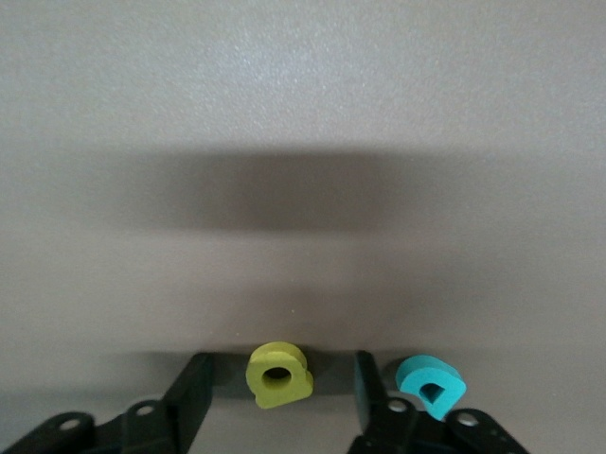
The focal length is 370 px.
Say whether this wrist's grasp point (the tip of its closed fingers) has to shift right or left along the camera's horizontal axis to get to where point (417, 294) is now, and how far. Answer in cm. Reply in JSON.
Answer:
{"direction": "right", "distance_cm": 5.4}

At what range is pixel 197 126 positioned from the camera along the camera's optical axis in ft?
0.413

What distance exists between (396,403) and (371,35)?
0.386 ft

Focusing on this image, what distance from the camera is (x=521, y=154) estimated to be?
5.12 inches

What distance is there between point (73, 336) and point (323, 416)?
109 millimetres

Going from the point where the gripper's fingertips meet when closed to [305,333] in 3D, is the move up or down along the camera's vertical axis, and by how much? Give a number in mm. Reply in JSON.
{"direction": "up", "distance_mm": 21}

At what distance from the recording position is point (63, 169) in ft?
0.423

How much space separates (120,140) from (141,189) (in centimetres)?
1.8

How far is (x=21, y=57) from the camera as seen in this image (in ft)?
0.391

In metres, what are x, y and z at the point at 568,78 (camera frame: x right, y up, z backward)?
(0.089, 0.052, -0.124)

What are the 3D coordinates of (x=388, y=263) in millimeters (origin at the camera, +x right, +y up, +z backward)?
(32, -12, -140)

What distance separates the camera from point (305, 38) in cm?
11.9

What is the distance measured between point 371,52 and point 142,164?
0.087m

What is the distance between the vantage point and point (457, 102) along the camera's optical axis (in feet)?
0.410

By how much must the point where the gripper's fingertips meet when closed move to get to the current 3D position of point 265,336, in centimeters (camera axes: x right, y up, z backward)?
(-0.6, 2.0, 1.6)

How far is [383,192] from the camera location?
13.3cm

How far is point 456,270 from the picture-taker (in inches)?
5.58

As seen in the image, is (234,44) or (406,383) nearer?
(234,44)

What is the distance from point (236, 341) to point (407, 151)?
9.9 cm

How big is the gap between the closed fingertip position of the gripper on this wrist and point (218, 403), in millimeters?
31

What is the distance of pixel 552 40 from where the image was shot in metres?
0.120

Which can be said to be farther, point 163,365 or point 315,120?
point 163,365

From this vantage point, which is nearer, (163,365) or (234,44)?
(234,44)

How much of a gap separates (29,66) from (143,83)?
0.121 ft

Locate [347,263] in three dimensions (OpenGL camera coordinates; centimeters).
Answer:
(1.6, -1.2, -14.0)
